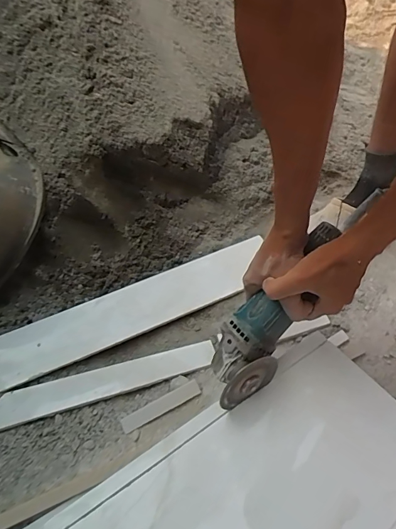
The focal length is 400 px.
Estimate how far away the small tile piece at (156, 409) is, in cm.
62.6
